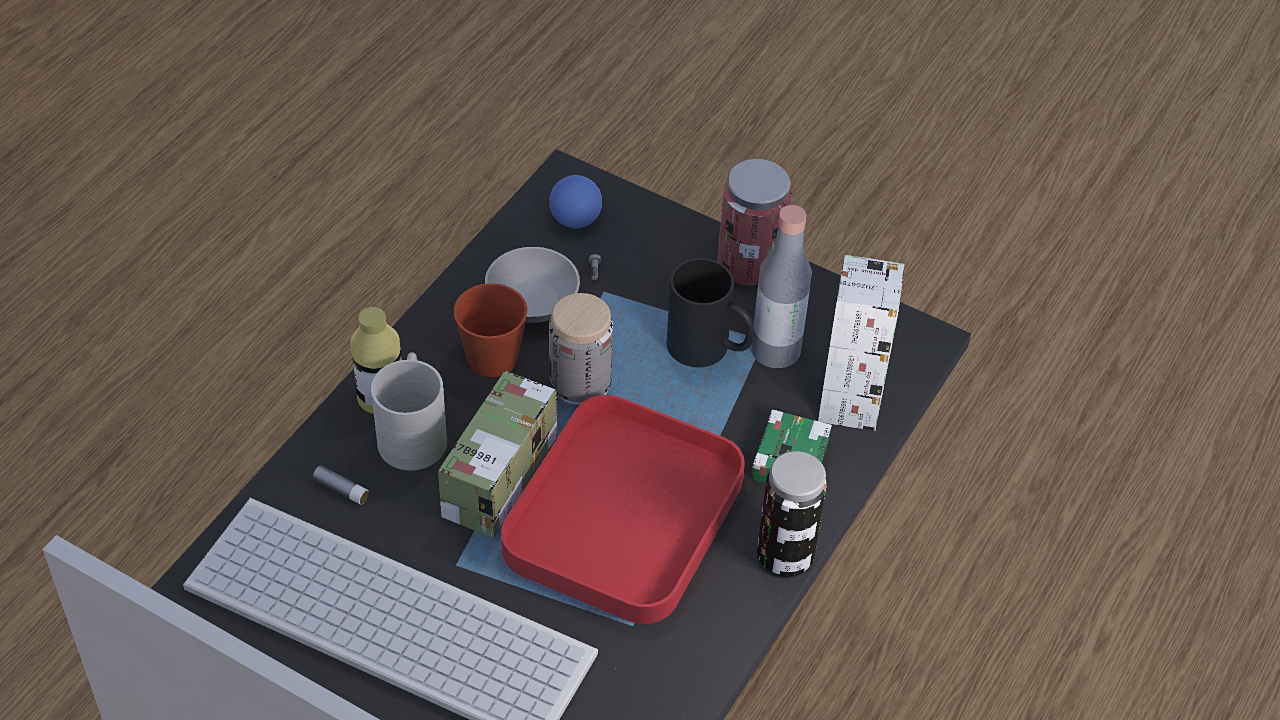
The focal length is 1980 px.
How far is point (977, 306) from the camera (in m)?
3.42
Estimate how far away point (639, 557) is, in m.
2.17
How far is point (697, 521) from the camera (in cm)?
220.9
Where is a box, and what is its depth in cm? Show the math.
Pixel: (861, 341)
Edges: (831, 338), (890, 347)
Size in pixels = sqrt((890 - 831)**2 + (347 - 338)**2) = 60 px
Real size ~ 6.6 cm
Distance from the camera = focal length * real size / size in pixels = 1980 * 6.6 / 60 = 217.8 cm
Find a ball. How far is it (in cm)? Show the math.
Pixel: (575, 201)
Edges: (549, 201), (601, 201)
Size in pixels = 601 - 549 = 52 px
Real size ~ 6.5 cm
Distance from the camera = focal length * real size / size in pixels = 1980 * 6.5 / 52 = 247.5 cm
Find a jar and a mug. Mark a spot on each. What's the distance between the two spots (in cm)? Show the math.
Jar: pixel (580, 348), depth ~ 223.3 cm
Mug: pixel (703, 313), depth ~ 228.5 cm
Offset in the image plane ~ 14.7 cm
Depth offset = 228.5 - 223.3 = 5.2 cm
Distance = sqrt(offset in the image plane**2 + depth offset**2) = sqrt(14.7**2 + 5.2**2) = 15.6 cm
